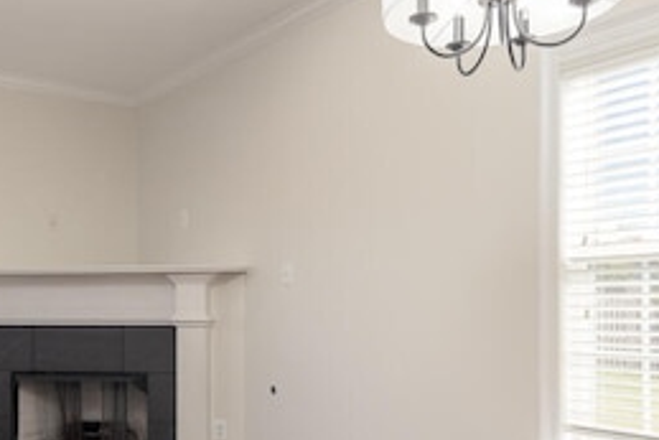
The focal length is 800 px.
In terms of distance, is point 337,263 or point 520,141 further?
point 337,263

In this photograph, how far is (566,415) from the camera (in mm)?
3082

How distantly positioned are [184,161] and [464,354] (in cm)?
293

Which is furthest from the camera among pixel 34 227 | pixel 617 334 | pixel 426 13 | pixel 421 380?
pixel 34 227

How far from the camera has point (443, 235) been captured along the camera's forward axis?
363cm

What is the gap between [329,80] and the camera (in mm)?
4413

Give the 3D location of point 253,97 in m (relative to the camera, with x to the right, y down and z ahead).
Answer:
(-0.48, -0.72, 5.04)

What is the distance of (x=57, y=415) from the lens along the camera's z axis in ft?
17.1

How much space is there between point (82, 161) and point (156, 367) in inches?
74.6

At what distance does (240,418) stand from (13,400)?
1504 mm

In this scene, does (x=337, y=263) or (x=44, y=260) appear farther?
(x=44, y=260)

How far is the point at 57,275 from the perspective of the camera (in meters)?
4.99

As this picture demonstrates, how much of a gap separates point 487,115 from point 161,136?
320cm

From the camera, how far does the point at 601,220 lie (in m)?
3.07

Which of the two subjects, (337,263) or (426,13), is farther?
(337,263)

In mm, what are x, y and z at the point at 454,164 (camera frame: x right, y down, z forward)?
(526, -221, 3598)

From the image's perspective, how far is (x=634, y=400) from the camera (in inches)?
114

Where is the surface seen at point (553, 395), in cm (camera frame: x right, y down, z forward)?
(85, 68, 309)

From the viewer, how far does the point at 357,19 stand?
4.24 m

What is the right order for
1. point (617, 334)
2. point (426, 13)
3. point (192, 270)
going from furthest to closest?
point (192, 270)
point (617, 334)
point (426, 13)

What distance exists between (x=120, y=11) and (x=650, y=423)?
3.43 metres

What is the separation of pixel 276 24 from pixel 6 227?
2.43 metres

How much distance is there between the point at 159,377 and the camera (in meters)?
4.93
